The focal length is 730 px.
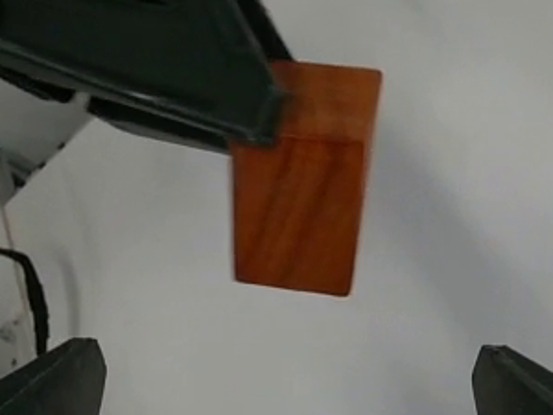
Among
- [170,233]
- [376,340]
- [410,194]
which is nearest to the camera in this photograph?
[376,340]

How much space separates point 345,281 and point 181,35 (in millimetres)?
66

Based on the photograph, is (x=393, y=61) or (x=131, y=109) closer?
(x=131, y=109)

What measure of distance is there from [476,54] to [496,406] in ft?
1.22

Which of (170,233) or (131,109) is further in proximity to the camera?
(170,233)

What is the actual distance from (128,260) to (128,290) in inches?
1.03

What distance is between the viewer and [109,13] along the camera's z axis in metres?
0.16

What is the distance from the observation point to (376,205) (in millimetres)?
461

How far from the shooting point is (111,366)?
53.6cm

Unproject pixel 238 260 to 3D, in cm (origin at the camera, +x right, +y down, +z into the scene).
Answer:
(-0.9, 1.3, 17.1)

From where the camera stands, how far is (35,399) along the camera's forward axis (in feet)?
0.37

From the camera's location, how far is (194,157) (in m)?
0.58

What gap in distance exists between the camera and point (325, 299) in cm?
45.4

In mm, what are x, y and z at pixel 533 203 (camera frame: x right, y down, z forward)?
(144, -2, 402)

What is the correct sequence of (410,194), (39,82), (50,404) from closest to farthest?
(50,404)
(39,82)
(410,194)

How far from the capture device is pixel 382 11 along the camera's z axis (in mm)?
528

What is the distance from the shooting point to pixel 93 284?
0.59m

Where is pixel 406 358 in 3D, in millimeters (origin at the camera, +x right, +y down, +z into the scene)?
(74, 86, 406)

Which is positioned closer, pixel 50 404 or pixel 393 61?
pixel 50 404

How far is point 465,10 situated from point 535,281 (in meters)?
0.20

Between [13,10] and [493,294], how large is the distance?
30.0cm

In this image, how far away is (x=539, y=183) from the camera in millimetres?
405
